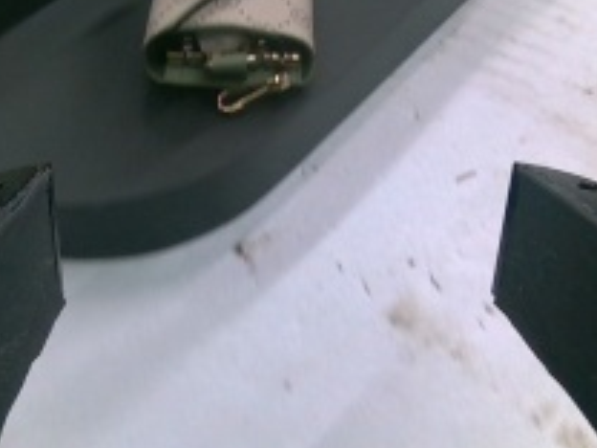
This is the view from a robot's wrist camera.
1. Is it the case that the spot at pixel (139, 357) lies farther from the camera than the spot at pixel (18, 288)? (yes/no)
Yes.
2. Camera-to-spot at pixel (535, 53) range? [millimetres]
255 mm.
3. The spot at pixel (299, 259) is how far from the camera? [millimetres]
194 mm.
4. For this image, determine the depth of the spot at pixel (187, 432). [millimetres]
162 mm.
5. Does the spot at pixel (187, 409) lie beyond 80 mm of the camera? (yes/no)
Yes.
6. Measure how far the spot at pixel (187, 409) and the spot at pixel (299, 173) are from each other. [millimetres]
86 mm.
